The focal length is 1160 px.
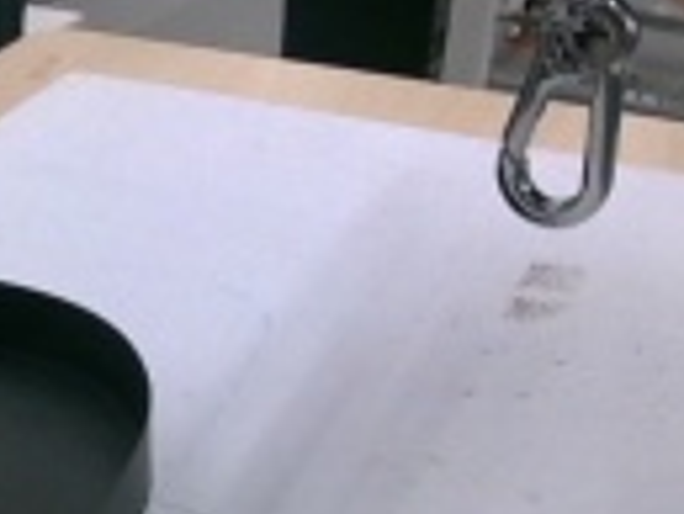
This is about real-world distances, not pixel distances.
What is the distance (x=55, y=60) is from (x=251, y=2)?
2188 mm

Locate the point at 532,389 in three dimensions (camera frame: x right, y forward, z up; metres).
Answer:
(0.067, 0.429, -0.049)

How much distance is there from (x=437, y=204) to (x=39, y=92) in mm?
236

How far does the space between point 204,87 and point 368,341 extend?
0.314 m

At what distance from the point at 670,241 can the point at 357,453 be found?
21.8cm

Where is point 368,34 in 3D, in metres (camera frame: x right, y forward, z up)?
(0.038, 2.256, 0.417)

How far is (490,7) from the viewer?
2115 millimetres

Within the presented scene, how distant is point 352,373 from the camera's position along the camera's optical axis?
0.427 meters

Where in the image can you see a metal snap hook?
(554,113)

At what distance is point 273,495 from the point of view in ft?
1.194

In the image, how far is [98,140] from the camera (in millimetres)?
589

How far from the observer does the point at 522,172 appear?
25.4 centimetres

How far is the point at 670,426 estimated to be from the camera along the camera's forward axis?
418 millimetres

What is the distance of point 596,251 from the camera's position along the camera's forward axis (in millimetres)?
524

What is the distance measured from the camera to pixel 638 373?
1.460 feet
